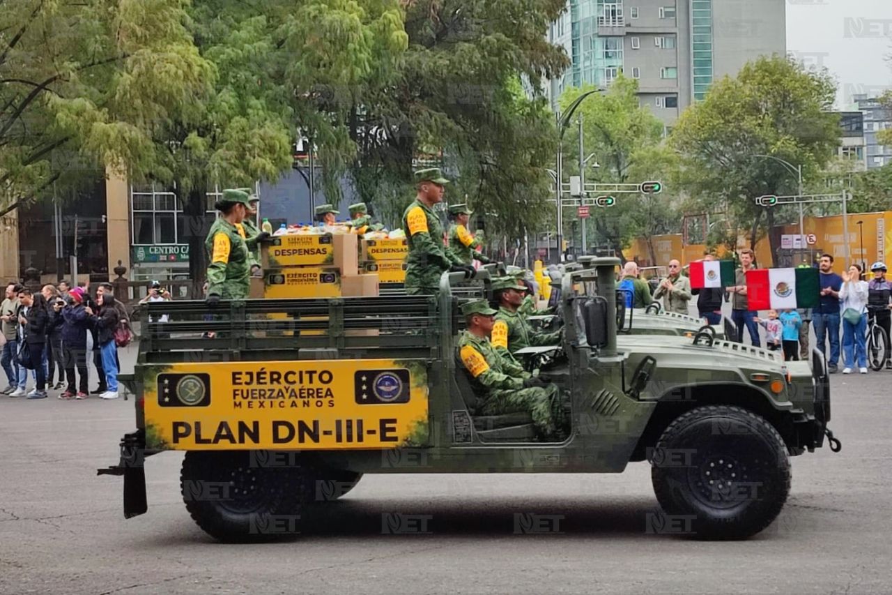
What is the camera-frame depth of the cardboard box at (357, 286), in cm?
1116.4
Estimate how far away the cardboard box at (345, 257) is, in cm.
1112.5
